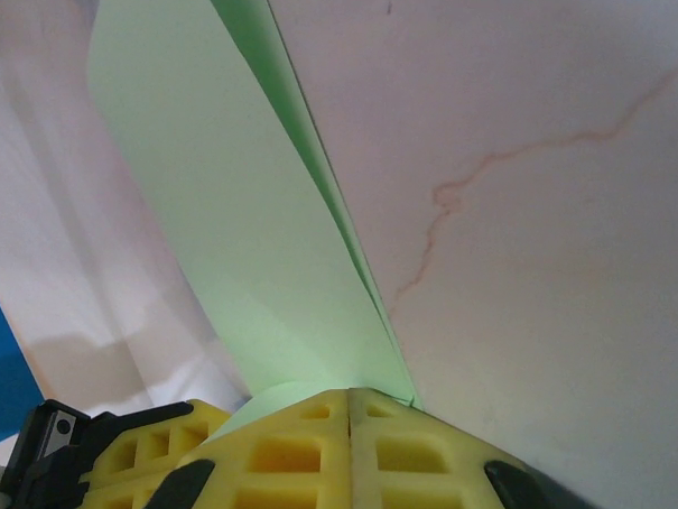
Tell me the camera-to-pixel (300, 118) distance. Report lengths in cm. 7.5
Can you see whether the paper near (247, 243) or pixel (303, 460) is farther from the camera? paper near (247, 243)
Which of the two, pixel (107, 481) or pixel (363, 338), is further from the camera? pixel (107, 481)
